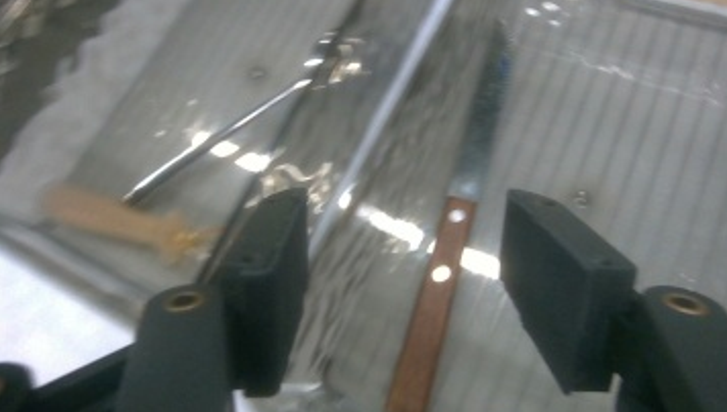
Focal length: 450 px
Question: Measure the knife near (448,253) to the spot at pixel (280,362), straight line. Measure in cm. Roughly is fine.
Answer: About 14 centimeters apart.

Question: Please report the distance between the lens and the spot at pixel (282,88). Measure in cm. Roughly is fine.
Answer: I'd estimate 25 centimeters.

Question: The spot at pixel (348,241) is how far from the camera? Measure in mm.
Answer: Depth: 158 millimeters.

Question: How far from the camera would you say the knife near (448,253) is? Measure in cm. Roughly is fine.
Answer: 21 centimeters or so.

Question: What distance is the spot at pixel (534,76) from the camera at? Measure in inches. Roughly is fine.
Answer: The spot at pixel (534,76) sits about 9 inches away.

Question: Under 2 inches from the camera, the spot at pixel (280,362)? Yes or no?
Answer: No

